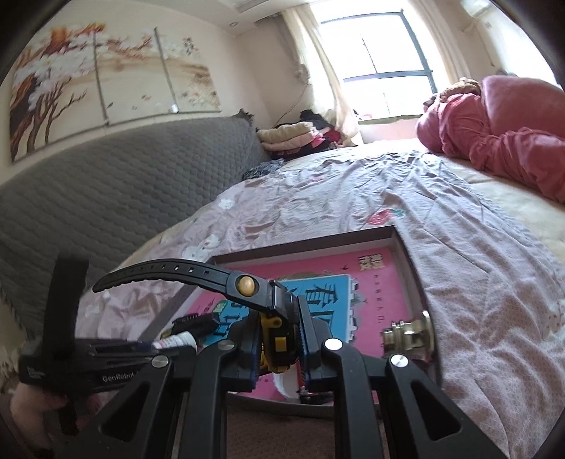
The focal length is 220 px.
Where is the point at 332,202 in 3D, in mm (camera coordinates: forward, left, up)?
(499, -124, 107)

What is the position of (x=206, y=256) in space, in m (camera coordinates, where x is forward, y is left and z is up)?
(0.475, 0.168, -0.022)

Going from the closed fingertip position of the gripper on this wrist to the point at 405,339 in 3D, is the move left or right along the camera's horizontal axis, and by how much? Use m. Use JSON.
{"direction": "right", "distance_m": 0.081}

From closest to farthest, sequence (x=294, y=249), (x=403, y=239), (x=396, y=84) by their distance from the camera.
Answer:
(x=403, y=239)
(x=294, y=249)
(x=396, y=84)

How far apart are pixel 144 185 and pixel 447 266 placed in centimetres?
106.0

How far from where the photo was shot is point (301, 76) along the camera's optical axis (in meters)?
2.093

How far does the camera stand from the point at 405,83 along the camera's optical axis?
2171 millimetres

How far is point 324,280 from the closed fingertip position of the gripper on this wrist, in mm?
141

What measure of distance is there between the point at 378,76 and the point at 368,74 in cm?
16.8

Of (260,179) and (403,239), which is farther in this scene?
(260,179)

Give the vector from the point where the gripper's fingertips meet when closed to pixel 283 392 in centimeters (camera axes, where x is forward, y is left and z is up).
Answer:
(0.1, -0.1, -6.7)

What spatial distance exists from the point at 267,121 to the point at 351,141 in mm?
1115

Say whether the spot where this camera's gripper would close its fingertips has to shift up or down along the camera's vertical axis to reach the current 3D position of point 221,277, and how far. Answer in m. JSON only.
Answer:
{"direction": "up", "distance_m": 0.023}

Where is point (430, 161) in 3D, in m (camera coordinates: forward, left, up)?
(0.530, -0.481, 0.273)

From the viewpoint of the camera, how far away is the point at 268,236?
0.465 m

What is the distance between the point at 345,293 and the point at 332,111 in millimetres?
2663

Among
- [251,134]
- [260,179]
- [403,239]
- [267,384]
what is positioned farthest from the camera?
[251,134]

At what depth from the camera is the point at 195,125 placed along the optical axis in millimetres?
1166

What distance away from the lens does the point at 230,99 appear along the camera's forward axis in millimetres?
1853

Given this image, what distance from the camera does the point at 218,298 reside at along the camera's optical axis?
0.300m

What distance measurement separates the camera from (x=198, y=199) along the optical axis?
109.3 cm

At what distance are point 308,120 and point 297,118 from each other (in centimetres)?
24.8

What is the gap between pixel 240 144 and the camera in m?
1.525

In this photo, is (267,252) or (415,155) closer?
(267,252)

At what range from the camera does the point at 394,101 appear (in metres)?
2.404

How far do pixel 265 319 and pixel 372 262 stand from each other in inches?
8.14

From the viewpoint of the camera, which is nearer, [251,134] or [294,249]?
[294,249]
